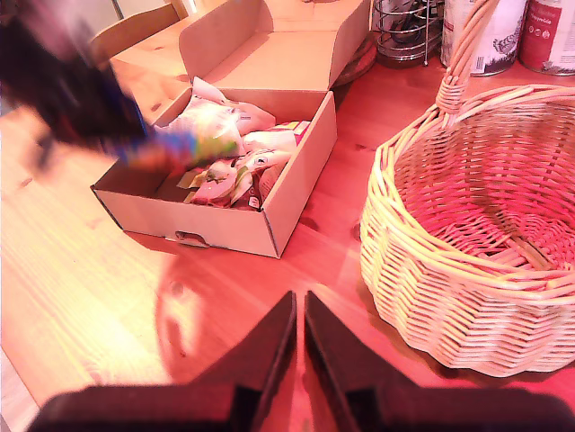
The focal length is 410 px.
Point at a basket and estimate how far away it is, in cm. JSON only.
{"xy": [468, 220], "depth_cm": 37.1}
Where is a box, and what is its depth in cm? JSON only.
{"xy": [272, 60], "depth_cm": 56.4}
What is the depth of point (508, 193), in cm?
36.9
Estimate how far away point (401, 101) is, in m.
0.544
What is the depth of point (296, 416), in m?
0.293
